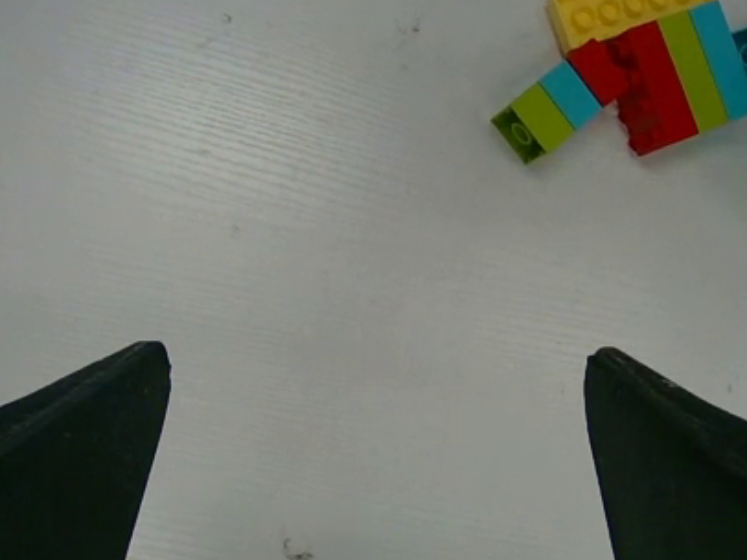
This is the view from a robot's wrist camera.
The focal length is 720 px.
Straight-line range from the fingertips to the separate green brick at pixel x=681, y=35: 30.1 cm.
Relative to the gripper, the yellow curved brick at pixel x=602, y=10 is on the right.
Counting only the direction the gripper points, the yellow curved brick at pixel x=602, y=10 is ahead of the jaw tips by 26.8 cm.
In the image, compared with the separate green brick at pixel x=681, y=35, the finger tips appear lower.
